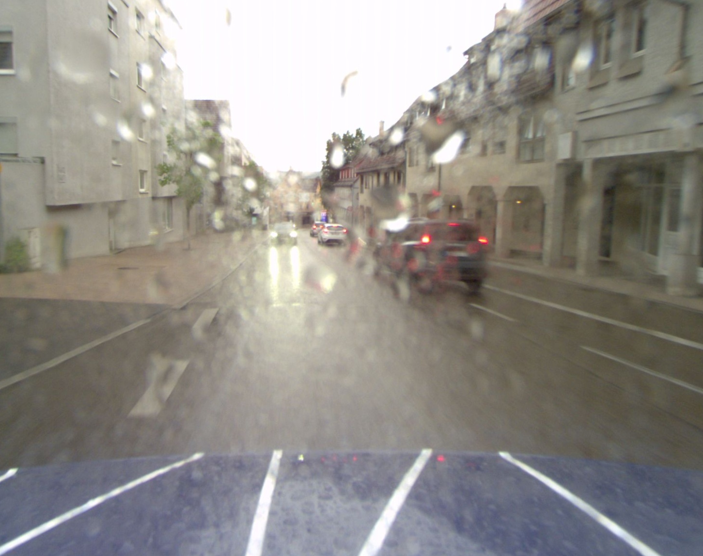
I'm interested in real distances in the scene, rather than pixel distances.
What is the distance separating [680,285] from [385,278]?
6.12 metres

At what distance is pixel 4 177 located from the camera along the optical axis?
1010 cm

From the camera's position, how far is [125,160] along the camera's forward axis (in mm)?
17902

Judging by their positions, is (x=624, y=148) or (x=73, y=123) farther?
(x=73, y=123)

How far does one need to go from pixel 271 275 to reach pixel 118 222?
33.1ft

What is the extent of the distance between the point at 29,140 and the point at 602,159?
53.4 feet

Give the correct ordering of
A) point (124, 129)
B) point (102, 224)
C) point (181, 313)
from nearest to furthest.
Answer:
point (181, 313), point (102, 224), point (124, 129)

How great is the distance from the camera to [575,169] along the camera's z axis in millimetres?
15793

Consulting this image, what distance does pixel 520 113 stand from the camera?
59.2 feet

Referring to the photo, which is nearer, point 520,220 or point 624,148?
point 624,148

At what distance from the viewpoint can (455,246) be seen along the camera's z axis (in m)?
9.20

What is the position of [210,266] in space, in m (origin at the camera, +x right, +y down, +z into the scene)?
(-5.21, -0.40, 15.47)

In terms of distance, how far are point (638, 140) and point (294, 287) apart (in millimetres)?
8912

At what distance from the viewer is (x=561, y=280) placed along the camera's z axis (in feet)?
46.1

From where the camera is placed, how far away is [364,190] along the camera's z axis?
161 ft

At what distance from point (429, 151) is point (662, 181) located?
1559 centimetres

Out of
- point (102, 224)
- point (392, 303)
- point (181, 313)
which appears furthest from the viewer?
point (102, 224)

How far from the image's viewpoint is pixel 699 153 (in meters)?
10.0

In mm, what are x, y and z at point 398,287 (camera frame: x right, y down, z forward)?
(1058, 183, 11451)

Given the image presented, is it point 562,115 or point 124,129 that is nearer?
point 562,115

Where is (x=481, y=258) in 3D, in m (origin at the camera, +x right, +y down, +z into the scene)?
(2.44, -0.43, 9.19)

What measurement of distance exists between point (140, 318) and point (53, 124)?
876 cm

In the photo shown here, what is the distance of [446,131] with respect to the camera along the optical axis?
25.3 metres
